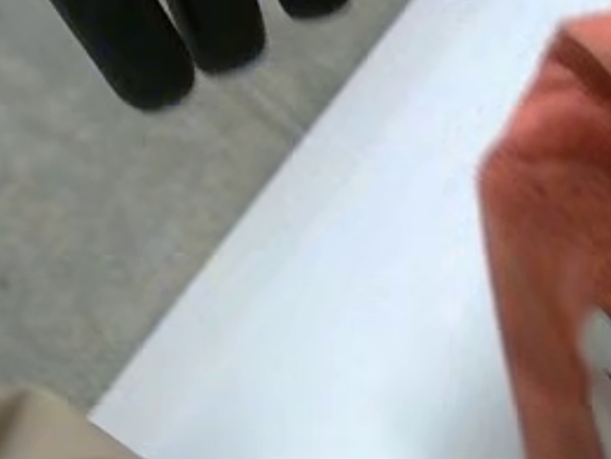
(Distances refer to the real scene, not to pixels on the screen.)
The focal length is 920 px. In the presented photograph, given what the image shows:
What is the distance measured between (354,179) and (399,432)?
0.23m

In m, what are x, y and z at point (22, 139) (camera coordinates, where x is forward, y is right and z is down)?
(0.647, -0.186, -0.060)

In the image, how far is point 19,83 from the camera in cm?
64.3

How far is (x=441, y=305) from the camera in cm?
41.0

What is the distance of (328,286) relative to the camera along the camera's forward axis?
1.664 ft

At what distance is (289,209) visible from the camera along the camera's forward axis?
628 mm

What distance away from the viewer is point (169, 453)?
1.737 ft

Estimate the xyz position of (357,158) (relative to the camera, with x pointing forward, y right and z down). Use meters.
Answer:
(0.594, 0.034, -0.046)

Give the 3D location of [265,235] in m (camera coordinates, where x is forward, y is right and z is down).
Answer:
(0.635, -0.025, 0.004)

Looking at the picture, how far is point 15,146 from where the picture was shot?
646 mm

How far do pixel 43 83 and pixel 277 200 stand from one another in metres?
0.17

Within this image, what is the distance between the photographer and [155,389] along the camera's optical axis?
607mm

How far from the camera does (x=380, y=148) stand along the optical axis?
0.57m

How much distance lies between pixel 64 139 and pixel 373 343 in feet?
1.04

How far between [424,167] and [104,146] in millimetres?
256

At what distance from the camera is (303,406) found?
1.469 ft
